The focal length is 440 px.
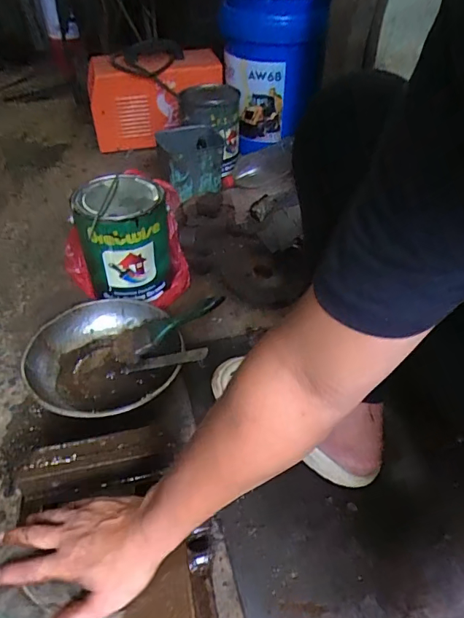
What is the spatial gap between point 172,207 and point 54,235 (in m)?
0.474

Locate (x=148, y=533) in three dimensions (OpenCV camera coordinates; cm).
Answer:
(-7.5, 20.0, 39.2)

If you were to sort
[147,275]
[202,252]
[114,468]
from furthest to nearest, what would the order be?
1. [202,252]
2. [147,275]
3. [114,468]

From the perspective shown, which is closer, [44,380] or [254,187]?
[44,380]

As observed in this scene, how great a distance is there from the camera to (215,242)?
1.001 meters

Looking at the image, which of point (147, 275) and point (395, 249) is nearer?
point (395, 249)

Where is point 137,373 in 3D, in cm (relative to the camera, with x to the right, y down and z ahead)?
(-16.3, 11.1, 75.7)

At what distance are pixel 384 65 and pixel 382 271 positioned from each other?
74.4 centimetres

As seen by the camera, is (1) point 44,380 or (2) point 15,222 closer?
(1) point 44,380

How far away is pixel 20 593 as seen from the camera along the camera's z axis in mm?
409

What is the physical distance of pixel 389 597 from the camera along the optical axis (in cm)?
51.9

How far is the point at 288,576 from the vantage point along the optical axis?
530 millimetres

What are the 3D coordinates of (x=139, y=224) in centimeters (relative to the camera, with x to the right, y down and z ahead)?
(-16.3, -14.8, 77.4)

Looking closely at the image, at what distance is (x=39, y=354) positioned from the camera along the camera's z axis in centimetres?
76.1

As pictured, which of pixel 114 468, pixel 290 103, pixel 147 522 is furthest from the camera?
pixel 290 103

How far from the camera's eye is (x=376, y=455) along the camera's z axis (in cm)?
55.5

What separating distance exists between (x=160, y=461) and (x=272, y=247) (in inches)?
20.88

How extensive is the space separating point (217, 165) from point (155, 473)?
0.862 metres

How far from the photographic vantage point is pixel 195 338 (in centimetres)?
83.5

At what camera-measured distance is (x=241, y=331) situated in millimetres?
844

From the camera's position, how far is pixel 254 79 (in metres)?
1.215

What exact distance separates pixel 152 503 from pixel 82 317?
1.624 feet

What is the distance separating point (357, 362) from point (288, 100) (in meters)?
1.038
